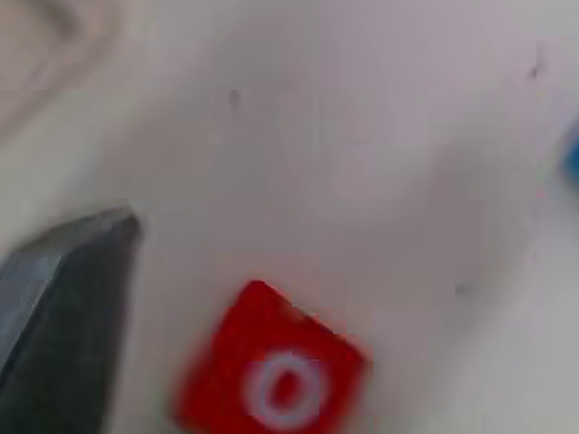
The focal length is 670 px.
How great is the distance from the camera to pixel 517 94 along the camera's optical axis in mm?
145

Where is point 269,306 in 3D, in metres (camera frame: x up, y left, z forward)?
(-0.016, 0.004, 0.126)

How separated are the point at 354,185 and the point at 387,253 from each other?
1.5cm

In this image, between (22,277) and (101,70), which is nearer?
(22,277)

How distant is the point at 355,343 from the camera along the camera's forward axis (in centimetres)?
12.8

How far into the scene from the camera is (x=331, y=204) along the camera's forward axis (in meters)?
0.136

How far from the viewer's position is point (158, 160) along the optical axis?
0.134 m

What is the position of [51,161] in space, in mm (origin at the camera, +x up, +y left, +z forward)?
(11, 46, 132)

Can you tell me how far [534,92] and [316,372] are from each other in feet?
0.252

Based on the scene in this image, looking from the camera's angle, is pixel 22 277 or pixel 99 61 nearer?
pixel 22 277

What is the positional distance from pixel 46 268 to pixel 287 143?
7.3cm

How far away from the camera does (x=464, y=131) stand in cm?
14.3

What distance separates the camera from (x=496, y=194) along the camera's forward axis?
0.461ft

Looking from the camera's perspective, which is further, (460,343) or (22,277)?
(460,343)

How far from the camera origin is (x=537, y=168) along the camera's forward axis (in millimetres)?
142

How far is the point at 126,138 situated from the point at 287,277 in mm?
42

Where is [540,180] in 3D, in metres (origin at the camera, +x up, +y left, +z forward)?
(0.008, -0.054, 0.142)

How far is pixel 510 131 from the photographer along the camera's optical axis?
0.470 feet

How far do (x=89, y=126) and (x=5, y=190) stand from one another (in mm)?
20

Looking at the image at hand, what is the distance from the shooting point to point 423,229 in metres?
0.137

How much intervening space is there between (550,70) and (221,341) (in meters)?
0.092
